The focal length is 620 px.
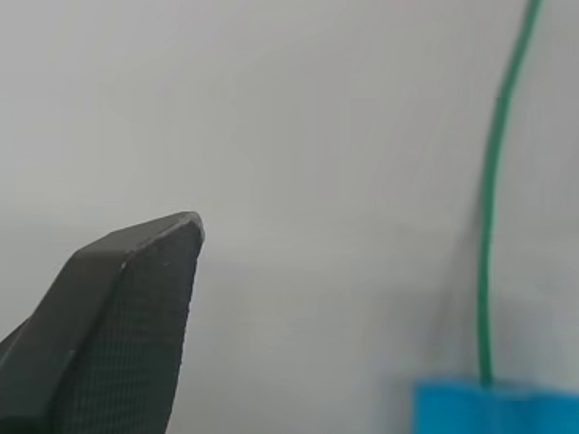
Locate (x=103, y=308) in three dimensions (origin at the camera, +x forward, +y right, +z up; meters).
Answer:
(0.069, -0.020, -0.010)

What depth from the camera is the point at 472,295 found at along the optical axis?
0.14 metres

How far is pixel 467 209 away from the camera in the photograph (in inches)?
5.51

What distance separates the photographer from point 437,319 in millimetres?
135

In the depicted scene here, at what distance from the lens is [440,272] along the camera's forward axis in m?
0.14

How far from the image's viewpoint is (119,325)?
7.2 cm

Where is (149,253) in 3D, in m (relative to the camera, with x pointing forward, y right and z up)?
(0.082, -0.018, -0.004)

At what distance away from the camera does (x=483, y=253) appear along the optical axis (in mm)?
137

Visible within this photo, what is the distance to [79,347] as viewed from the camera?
0.07 metres

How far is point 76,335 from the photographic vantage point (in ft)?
0.22

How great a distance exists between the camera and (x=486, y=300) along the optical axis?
0.13m
